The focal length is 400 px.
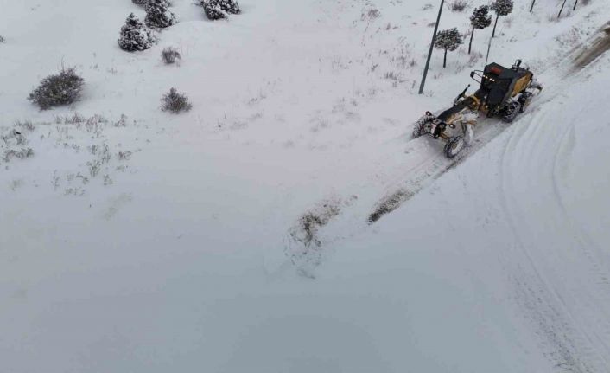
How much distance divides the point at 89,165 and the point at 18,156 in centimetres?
160

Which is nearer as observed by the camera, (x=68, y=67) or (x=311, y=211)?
(x=311, y=211)

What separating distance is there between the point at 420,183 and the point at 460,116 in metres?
2.67

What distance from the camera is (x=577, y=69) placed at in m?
14.3

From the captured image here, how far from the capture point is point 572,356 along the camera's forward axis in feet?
22.4

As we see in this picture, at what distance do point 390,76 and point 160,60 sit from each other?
8.35m

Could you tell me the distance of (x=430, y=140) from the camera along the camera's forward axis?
446 inches

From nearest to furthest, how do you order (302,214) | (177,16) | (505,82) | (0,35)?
1. (302,214)
2. (505,82)
3. (0,35)
4. (177,16)

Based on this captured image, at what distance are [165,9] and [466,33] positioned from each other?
42.7 ft

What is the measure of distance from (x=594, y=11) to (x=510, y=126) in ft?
36.7

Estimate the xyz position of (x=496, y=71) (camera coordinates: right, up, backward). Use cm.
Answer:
(562, 337, -1172)

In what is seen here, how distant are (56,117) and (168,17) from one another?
749 centimetres

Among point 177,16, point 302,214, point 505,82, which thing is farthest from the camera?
point 177,16

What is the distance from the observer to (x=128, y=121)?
37.6 ft

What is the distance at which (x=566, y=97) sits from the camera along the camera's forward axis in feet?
42.5

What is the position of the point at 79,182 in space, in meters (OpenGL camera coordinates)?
(-5.03, 0.10, -8.92)

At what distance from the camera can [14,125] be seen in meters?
10.6

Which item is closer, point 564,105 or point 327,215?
point 327,215

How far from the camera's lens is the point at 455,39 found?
1467cm

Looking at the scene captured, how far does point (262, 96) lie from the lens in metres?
12.8

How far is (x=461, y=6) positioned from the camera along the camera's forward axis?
20094 mm

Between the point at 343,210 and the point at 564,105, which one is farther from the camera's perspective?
the point at 564,105

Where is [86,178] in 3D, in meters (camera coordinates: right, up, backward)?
(-4.91, 0.17, -8.98)
